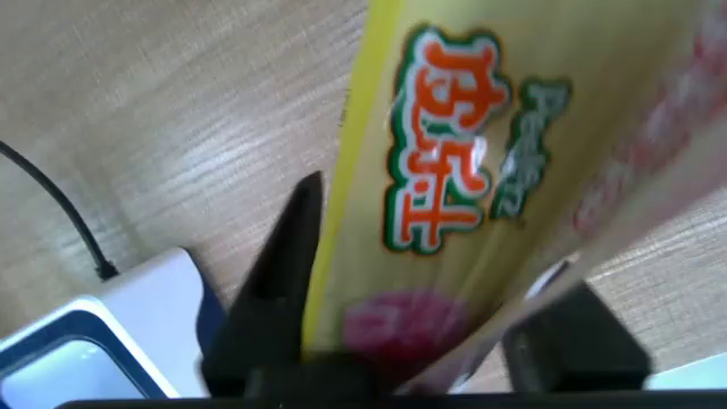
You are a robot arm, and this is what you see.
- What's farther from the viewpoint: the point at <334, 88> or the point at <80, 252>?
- I think the point at <80, 252>.
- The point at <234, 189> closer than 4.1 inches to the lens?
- No
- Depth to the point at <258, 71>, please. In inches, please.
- 7.4 inches, roughly.
